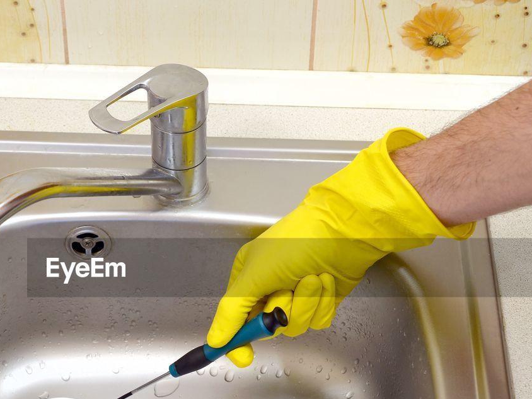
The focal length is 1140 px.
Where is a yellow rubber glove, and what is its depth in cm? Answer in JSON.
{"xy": [328, 244], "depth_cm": 87.9}
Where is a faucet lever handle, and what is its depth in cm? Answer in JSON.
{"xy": [162, 101], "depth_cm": 86.4}
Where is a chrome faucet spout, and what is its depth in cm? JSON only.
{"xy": [158, 180], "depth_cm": 92.4}
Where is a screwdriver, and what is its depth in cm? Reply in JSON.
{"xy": [213, 353], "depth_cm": 91.2}
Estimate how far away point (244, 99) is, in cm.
109.1
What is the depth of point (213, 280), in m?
0.997
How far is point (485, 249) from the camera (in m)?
0.926
